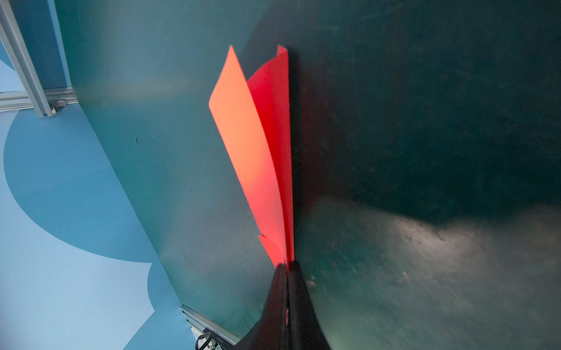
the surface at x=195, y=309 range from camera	51.2 centimetres
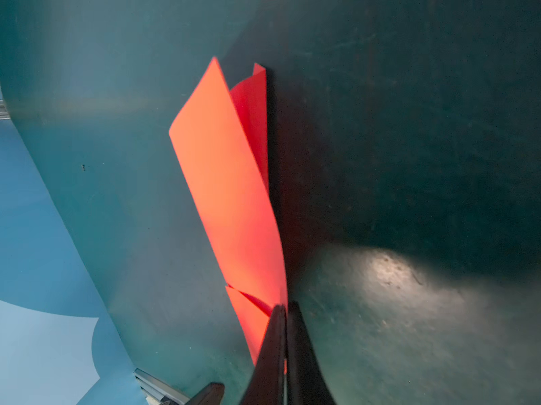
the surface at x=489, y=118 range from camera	6.5 centimetres
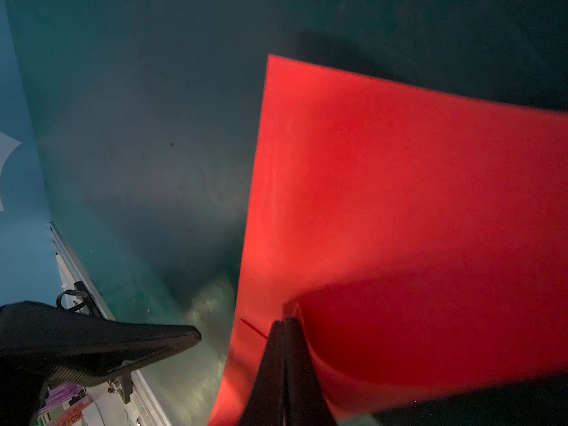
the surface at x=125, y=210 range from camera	19.8 centimetres
